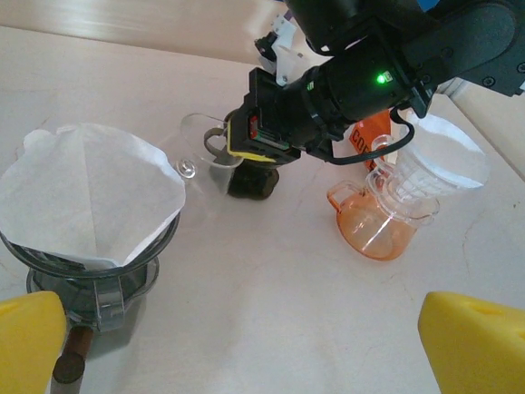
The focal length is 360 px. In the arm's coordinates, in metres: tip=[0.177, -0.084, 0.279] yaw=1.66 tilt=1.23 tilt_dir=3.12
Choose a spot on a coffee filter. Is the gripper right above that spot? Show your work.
Coffee filter: pixel (82, 196)
Where the gripper would land: below the image
Offset right in the image ≈ -0.074 m
Offset up in the image ≈ 0.106 m
Image right, in the arm's axes = (cos(yaw), sin(yaw)) = (cos(1.66), sin(1.66)) = (-0.089, 0.996)
Image up, in the arm's axes = (-sin(yaw), cos(yaw)) = (-0.996, -0.089)
Move = offset right * image right + offset up * image up = -0.074 * (-0.089, 0.996) + 0.106 * (-0.996, -0.089) = (-0.099, -0.083) m
Goal = tip + move = (0.177, -0.084) + (-0.099, -0.083) = (0.078, -0.167) m
Length of the move = sqrt((-0.099)^2 + (-0.083)^2) = 0.129 m
Lined up (within 0.02 m)? 0.129 >= 0.02, so no
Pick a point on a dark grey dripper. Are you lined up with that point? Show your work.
Dark grey dripper: pixel (95, 282)
Where the gripper would land: below the image
Offset right in the image ≈ -0.051 m
Offset up in the image ≈ 0.055 m
Image right, in the arm's axes = (cos(yaw), sin(yaw)) = (cos(1.66), sin(1.66)) = (-0.089, 0.996)
Image up, in the arm's axes = (-sin(yaw), cos(yaw)) = (-0.996, -0.089)
Move = offset right * image right + offset up * image up = -0.051 * (-0.089, 0.996) + 0.055 * (-0.996, -0.089) = (-0.050, -0.056) m
Goal = tip + move = (0.177, -0.084) + (-0.050, -0.056) = (0.127, -0.140) m
Length of the move = sqrt((-0.050)^2 + (-0.056)^2) = 0.075 m
Lined up (within 0.02 m)? 0.075 >= 0.02, so no
